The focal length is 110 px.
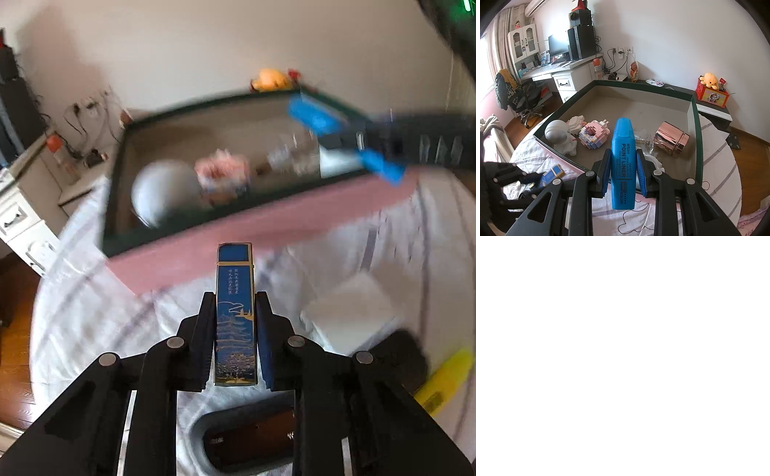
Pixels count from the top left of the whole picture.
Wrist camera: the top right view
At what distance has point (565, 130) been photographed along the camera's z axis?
166 mm

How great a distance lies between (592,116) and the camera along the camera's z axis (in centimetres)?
26.8

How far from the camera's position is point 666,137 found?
159mm

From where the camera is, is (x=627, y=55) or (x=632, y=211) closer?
(x=632, y=211)

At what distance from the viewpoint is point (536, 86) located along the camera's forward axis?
147.4cm

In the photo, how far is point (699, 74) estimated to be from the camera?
33.64 inches

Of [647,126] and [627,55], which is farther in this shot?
[627,55]

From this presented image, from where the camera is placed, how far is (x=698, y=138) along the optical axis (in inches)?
5.66

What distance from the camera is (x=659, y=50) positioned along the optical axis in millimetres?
874

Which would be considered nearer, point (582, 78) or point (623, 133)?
point (623, 133)

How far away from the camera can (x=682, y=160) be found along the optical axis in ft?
0.546

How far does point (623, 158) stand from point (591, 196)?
4.9cm

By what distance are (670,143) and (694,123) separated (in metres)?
0.076

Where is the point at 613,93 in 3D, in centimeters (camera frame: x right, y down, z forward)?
(-2.6, -8.7, 30.8)

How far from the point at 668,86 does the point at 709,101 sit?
0.452 meters

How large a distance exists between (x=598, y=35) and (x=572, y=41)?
0.350 m

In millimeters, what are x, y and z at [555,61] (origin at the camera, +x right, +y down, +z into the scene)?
(-968, -907, 1205)
